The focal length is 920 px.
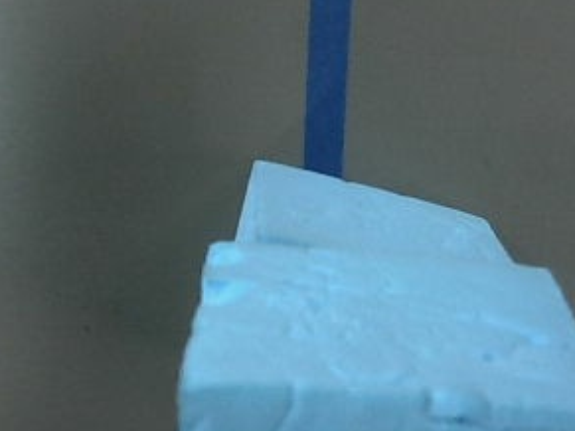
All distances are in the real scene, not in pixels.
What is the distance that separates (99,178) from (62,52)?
3.3 centimetres

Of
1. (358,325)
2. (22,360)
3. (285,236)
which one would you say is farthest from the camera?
(22,360)

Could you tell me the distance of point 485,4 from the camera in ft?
0.717

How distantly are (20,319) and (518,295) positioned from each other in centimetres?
14.4

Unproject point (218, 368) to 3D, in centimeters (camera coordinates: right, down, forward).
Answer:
(-0.9, 2.0, 12.2)

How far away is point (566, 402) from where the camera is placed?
0.121 m

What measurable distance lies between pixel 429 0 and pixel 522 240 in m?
0.067

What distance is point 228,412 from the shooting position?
12.0cm

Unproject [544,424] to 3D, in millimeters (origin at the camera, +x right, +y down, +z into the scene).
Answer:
(33, 26, 120)

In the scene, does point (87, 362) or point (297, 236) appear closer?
point (297, 236)

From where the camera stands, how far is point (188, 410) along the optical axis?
0.393ft

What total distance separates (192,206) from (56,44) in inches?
2.07

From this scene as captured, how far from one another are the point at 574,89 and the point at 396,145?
0.046 metres

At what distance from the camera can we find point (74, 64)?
22.4 centimetres

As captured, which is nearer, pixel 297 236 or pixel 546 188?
pixel 297 236

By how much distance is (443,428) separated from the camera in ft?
0.396

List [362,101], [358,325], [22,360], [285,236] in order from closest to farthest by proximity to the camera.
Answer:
[358,325] → [285,236] → [362,101] → [22,360]

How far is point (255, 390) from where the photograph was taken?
12.0 centimetres

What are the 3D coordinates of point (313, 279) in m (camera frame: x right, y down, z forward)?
(0.004, 0.010, 0.148)

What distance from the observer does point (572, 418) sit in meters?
0.120

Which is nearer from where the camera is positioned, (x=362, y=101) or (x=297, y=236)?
(x=297, y=236)

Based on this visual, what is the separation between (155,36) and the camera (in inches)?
8.74
